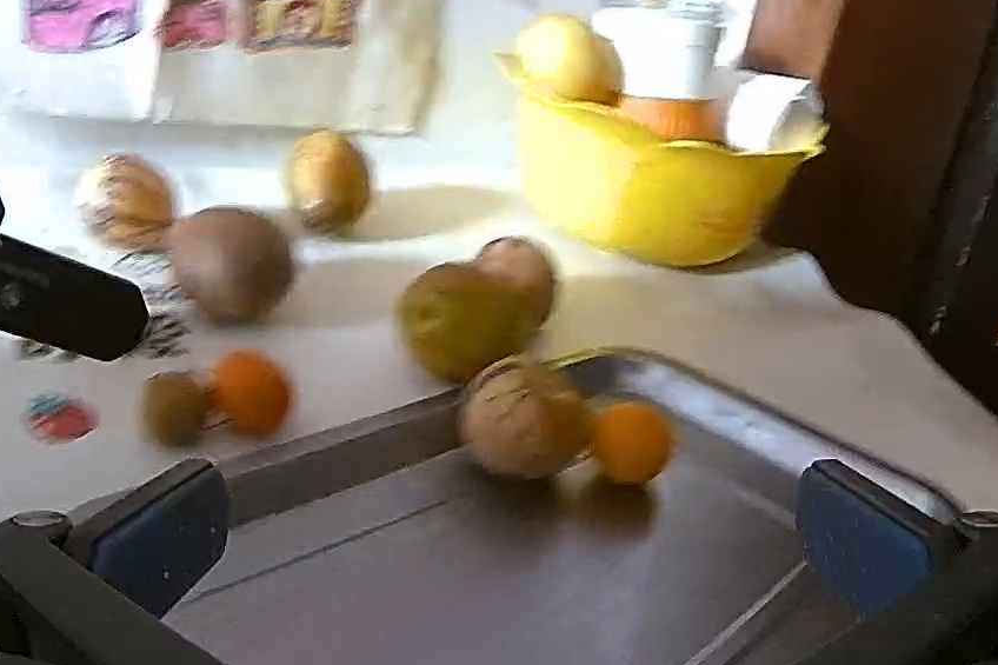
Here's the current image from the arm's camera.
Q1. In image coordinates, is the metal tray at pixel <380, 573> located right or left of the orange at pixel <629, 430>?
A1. left

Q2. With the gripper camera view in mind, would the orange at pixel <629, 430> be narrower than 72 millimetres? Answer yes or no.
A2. Yes

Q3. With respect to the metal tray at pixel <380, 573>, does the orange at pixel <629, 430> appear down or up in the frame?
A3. up

